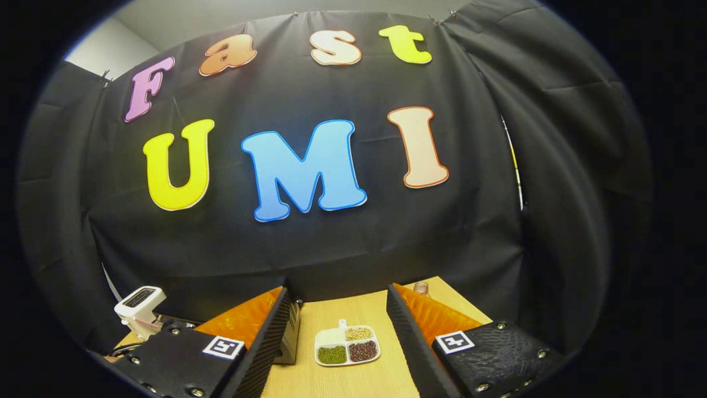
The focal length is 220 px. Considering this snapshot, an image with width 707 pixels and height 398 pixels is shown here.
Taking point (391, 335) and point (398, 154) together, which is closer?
point (391, 335)

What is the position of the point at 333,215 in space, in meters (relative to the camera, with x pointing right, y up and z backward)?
(-0.056, -0.054, -0.601)

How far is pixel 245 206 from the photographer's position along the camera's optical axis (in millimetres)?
559

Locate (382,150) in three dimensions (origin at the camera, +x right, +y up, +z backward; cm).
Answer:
(8.6, 15.5, -59.4)

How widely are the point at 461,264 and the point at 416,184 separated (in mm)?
372

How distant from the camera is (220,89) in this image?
1.605ft

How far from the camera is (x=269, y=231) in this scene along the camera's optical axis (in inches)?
22.90

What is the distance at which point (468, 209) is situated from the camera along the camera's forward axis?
64.6 cm

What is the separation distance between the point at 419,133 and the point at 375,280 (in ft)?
1.788

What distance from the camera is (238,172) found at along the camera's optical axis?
1.773 ft

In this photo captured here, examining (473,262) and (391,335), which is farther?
(473,262)

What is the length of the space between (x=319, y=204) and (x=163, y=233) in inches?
22.22

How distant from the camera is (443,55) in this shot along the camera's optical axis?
1.905 feet

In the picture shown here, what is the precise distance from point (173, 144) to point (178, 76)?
31.8cm

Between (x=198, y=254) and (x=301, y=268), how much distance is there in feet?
1.171

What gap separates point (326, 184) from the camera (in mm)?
578

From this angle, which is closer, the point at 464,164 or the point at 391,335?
the point at 391,335

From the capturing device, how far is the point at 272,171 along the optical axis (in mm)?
551

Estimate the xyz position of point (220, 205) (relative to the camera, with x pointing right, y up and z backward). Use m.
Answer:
(-0.393, -0.020, -0.546)

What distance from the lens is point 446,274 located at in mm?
687

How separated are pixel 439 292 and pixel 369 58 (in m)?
0.893
